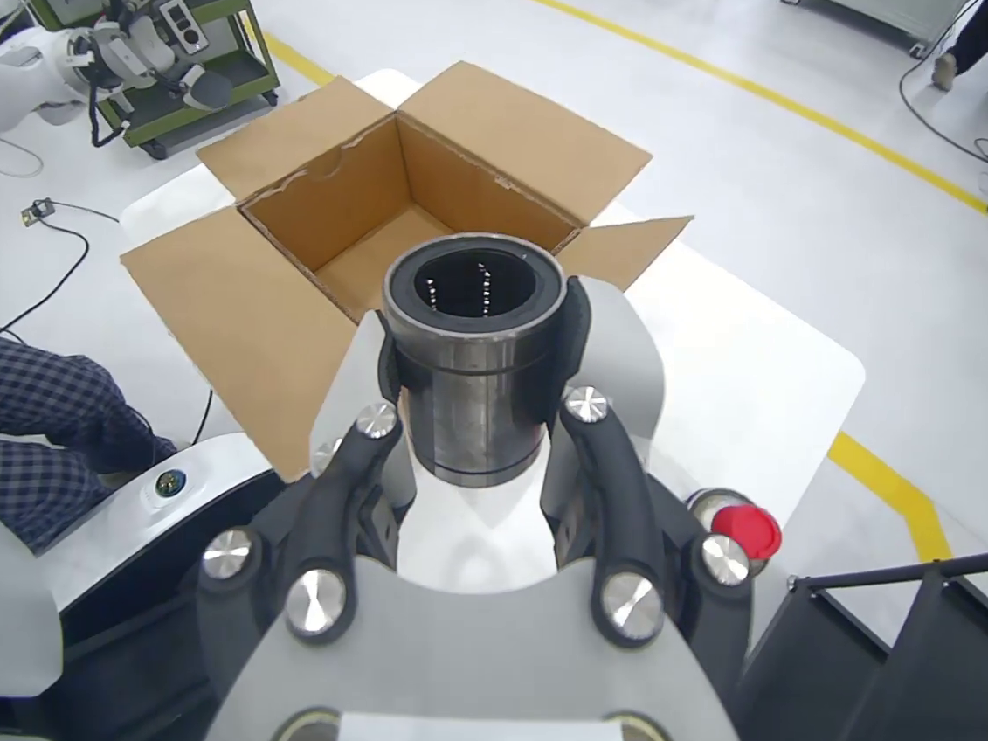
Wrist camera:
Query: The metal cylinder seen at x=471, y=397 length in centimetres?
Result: 7.7
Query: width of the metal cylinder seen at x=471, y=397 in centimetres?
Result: 4.1
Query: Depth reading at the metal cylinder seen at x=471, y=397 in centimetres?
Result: 10.8
